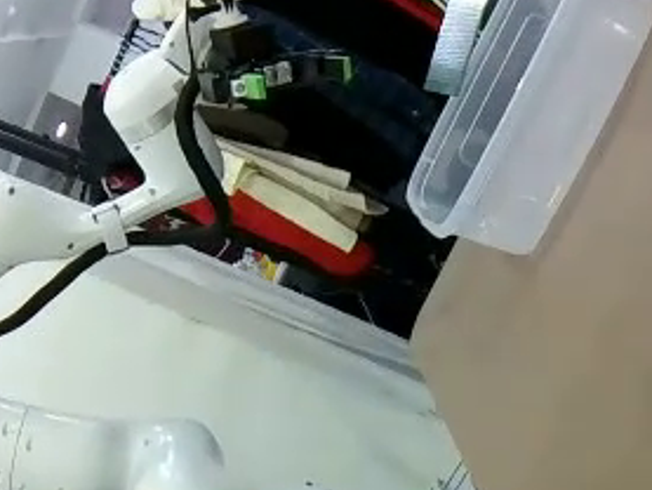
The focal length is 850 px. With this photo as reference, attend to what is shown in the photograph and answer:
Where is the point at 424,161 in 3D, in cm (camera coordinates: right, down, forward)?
(11.4, -9.8, 98.1)

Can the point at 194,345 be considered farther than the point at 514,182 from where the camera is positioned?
Yes

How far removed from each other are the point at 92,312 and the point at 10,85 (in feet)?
11.968

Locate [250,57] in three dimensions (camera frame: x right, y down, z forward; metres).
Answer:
(-0.078, -0.196, 0.874)

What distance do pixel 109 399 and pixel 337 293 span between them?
0.843 metres

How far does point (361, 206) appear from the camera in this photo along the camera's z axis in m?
2.124

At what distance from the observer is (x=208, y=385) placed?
6.715ft

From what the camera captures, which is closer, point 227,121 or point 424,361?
point 424,361

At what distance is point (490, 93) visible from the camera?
937 millimetres

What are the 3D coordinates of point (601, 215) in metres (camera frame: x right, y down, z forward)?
(0.246, -0.029, 0.735)

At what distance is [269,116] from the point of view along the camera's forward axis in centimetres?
202.3

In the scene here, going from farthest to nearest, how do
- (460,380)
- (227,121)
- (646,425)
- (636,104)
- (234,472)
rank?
(227,121) > (234,472) > (460,380) > (636,104) > (646,425)

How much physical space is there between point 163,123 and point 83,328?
118.9 cm

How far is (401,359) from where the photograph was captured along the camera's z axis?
2389 mm

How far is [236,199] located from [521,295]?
1.390 m

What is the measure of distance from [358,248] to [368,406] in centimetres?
40.6

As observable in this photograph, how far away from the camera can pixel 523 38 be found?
36.67 inches

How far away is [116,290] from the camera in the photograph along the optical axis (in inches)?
77.99

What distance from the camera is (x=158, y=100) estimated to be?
0.912 metres

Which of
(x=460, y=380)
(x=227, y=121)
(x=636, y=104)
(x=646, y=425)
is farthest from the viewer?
(x=227, y=121)

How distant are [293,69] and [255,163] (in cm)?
116.6

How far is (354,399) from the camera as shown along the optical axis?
6.837 feet
